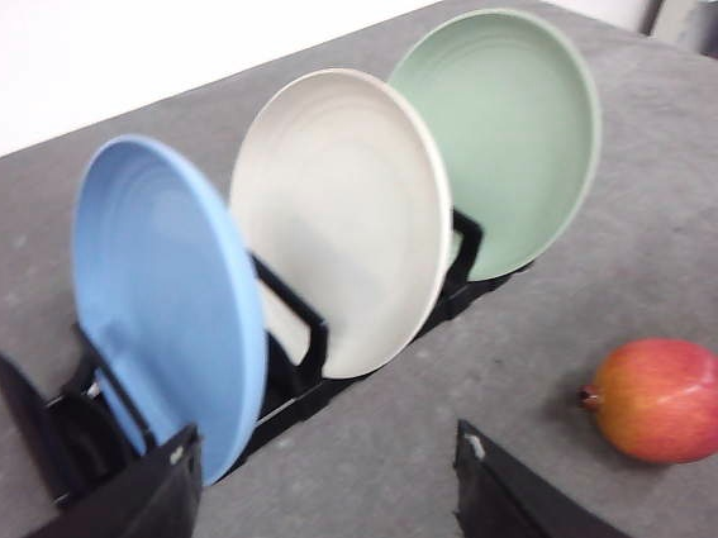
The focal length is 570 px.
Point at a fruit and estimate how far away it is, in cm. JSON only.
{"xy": [651, 398], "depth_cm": 34.9}
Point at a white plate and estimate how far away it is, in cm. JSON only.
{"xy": [342, 195], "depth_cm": 41.5}
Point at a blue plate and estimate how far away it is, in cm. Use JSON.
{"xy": [165, 277], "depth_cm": 36.3}
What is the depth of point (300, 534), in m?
0.354
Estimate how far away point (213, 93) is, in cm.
74.6
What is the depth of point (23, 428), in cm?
31.7
